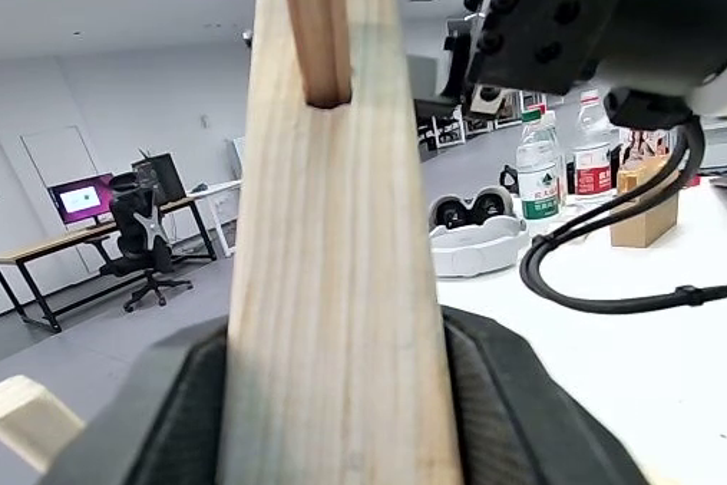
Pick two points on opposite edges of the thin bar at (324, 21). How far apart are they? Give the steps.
Physical size ≈ 1.1 cm
Opposite edges: (291, 24), (347, 20)
Apparent size = √((347 - 291)² + (24 - 20)²) = 56 px
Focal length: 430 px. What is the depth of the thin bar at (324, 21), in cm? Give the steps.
Distance from the camera = focal length · physical size / apparent size = 430 · 1.1 / 56 = 8.4 cm
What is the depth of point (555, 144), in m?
0.75
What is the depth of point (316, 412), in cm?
7.7
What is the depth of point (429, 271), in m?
0.09
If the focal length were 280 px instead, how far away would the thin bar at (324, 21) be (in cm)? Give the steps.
Distance from the camera = focal length · physical size / apparent size = 280 · 1.1 / 56 = 5.5 cm
